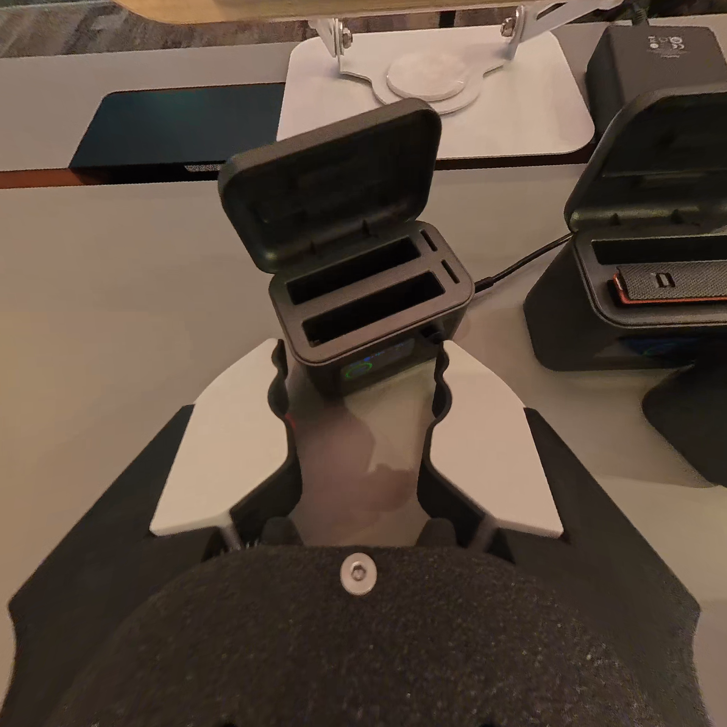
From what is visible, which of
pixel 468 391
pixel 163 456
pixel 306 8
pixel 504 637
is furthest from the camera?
pixel 306 8

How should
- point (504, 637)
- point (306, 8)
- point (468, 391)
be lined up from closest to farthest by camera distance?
point (504, 637), point (468, 391), point (306, 8)

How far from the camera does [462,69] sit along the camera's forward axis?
23.5 cm

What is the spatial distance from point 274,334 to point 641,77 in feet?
0.94

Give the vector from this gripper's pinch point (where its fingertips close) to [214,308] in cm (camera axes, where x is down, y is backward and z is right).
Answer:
(-2.3, -3.5, -8.6)

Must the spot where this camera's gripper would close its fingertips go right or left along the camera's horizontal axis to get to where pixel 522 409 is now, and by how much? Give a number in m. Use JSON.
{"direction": "right", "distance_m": 0.048}

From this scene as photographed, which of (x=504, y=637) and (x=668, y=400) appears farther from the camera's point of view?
(x=668, y=400)

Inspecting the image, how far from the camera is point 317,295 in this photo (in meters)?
0.13

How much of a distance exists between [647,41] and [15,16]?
332.5cm

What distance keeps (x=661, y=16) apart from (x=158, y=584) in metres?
2.73

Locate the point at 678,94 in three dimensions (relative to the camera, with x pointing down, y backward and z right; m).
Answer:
(-0.082, -0.093, 0.096)

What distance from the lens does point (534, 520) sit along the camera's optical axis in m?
0.06

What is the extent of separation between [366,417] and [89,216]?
9.38 inches

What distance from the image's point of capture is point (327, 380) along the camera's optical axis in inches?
5.03

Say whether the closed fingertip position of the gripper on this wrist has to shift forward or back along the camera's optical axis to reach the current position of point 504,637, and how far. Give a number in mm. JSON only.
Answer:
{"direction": "back", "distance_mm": 101}

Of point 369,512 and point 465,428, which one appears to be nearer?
point 465,428

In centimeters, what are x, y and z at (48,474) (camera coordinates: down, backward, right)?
(5.4, -14.7, -15.2)

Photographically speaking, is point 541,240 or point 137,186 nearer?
point 541,240

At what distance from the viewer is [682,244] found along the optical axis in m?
0.12

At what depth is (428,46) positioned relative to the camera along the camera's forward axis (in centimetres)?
25.6

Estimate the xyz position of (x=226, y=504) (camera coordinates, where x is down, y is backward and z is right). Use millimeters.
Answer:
(29, -63, -28)

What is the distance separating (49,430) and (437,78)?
34.0 centimetres

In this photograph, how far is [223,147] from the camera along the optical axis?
230 mm

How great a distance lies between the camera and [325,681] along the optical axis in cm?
3.9

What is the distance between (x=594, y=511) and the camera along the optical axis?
2.49 inches

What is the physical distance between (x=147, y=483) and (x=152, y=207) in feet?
0.73

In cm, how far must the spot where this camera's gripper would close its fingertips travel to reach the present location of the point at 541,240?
13.4
